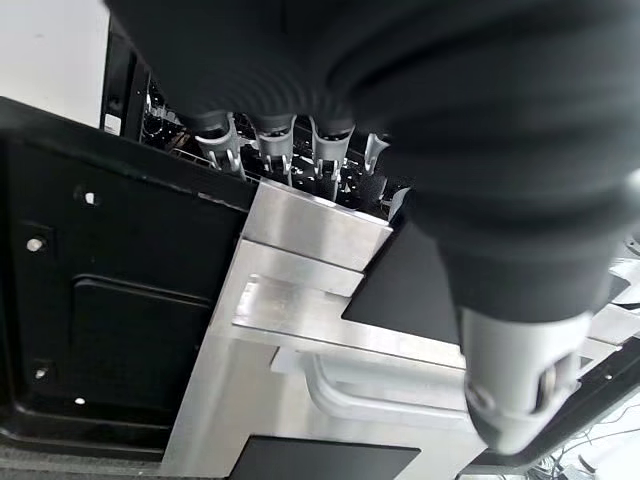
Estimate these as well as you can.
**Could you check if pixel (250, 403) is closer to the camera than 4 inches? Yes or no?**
no

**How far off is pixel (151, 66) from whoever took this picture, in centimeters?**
The camera is 7 centimeters from pixel (151, 66).

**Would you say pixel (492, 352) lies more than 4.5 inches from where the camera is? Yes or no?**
no

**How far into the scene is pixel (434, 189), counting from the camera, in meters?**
Around 0.07 meters.

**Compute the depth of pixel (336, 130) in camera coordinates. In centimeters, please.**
That's 13 centimeters.

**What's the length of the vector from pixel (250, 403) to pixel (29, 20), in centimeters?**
39 centimeters or so.

